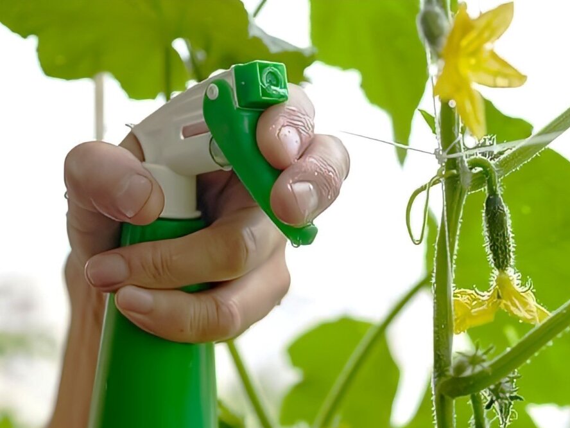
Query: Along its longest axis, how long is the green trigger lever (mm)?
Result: 67mm
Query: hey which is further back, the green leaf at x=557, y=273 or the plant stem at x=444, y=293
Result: The green leaf
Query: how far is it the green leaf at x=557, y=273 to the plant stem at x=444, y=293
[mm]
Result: 147mm
